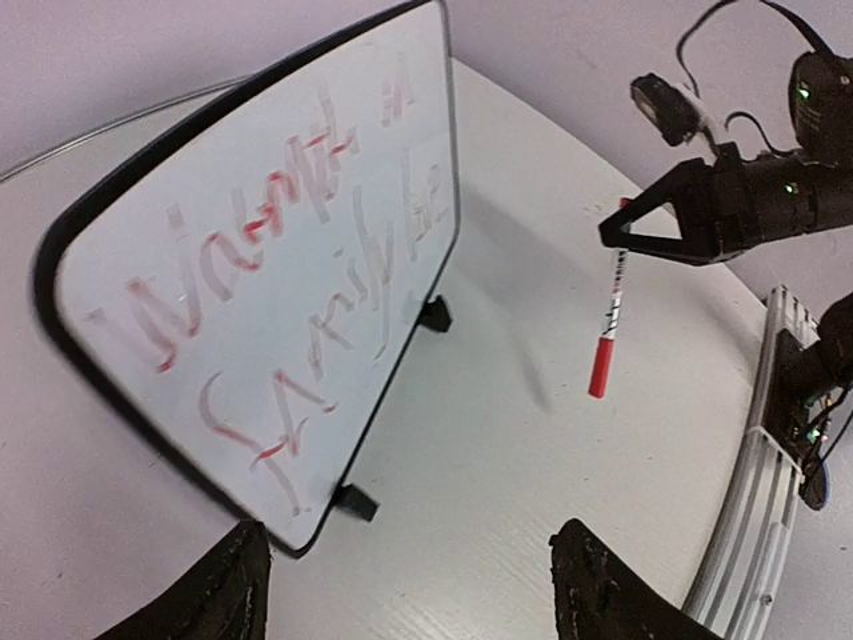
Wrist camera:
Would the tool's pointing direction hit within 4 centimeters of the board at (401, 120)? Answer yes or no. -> no
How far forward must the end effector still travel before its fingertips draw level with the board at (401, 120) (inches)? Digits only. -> 8
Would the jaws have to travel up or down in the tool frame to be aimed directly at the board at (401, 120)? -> up
